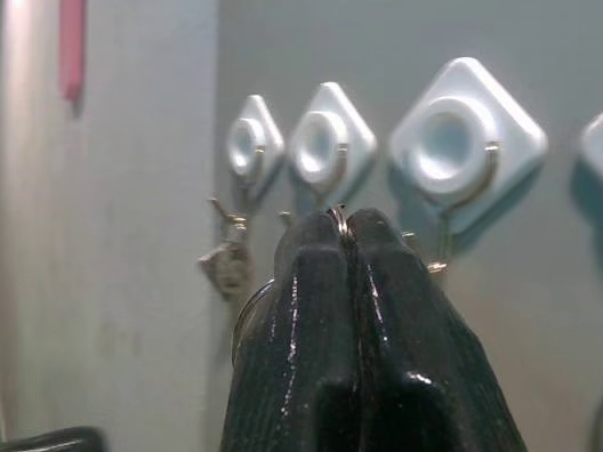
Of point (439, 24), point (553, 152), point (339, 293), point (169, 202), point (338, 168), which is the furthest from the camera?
point (169, 202)

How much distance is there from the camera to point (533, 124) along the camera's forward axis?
119 millimetres

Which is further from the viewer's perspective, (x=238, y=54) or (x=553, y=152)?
(x=238, y=54)

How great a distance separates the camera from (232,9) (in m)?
0.252

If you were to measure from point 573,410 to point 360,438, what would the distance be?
0.245 feet

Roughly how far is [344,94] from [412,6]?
4.2 centimetres

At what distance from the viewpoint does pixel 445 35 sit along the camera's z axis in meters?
0.137

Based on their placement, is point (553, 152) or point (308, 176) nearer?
point (553, 152)

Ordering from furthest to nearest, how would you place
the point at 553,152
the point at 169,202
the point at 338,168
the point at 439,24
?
1. the point at 169,202
2. the point at 338,168
3. the point at 439,24
4. the point at 553,152

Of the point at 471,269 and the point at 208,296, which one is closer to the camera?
the point at 471,269

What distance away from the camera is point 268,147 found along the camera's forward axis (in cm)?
21.9

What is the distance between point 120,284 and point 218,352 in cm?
22.1

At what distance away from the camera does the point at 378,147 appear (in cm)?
16.2

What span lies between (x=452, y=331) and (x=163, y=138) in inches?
12.52

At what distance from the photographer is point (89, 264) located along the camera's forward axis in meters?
0.559

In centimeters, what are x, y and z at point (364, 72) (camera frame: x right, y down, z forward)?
(2.3, -5.6, 16.7)

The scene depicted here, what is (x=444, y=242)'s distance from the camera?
138 mm

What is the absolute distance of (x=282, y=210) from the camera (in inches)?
8.39

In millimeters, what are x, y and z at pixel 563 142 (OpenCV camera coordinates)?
(65, -21, 113)

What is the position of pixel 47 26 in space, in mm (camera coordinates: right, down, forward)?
(-414, -325, 746)

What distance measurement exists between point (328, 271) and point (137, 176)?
36.4cm

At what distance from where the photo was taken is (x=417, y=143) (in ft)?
0.475

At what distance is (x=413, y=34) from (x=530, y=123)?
0.165ft
